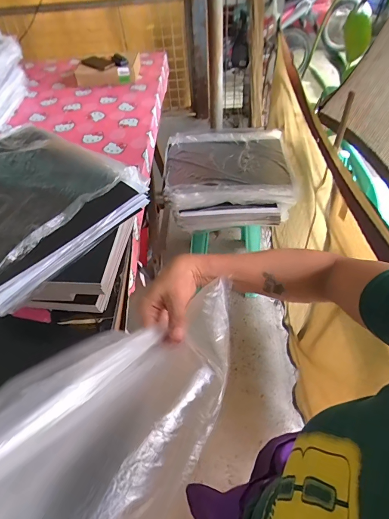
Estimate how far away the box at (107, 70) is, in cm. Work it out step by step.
Endpoints: (74, 72), (140, 67)
True size ≈ 30.7 cm
Size in the image = sqrt((140 - 74)^2 + (72 - 67)^2) = 66 px
Focal length ≈ 310 px
Depth = focal length * true size / size in the image = 310 * 30.7 / 66 = 144.2 cm
